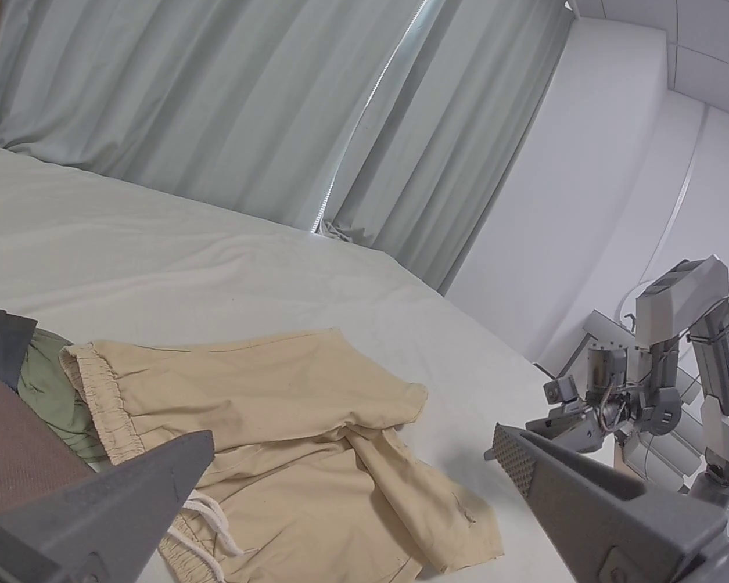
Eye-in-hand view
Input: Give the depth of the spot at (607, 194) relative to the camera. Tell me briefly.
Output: Close to 176.0 centimetres.
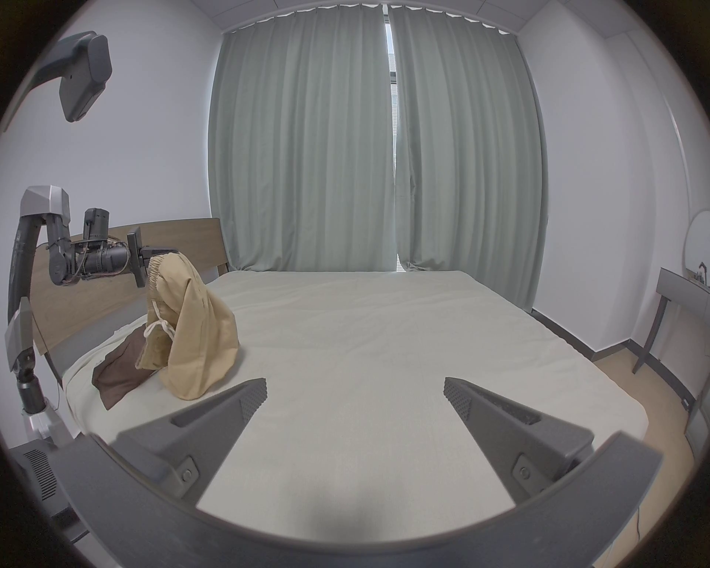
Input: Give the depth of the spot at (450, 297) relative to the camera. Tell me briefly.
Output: Close to 93.2 centimetres.
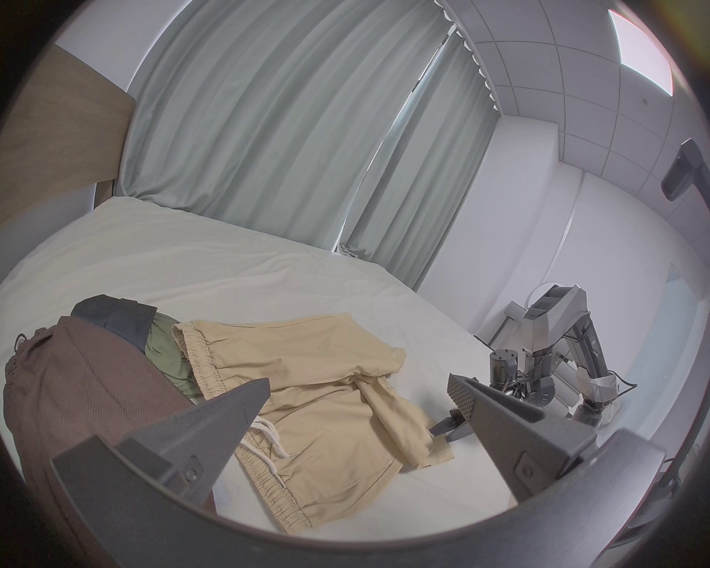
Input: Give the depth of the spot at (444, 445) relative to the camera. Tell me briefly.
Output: Close to 27.4 centimetres.
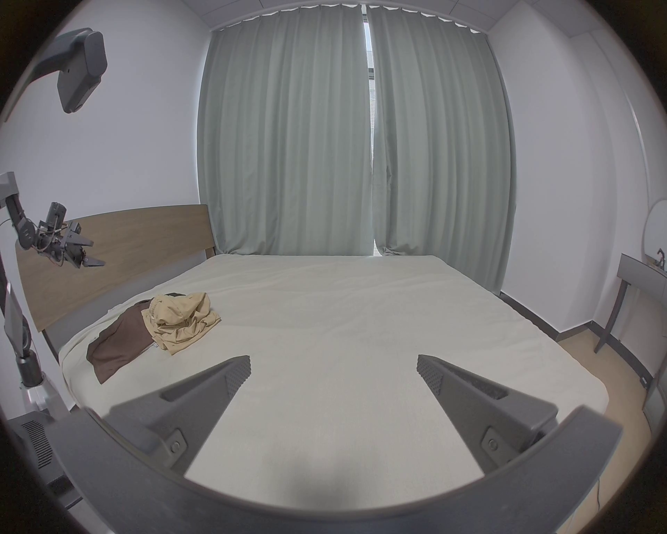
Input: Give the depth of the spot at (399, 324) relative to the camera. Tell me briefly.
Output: Close to 57.0 centimetres.
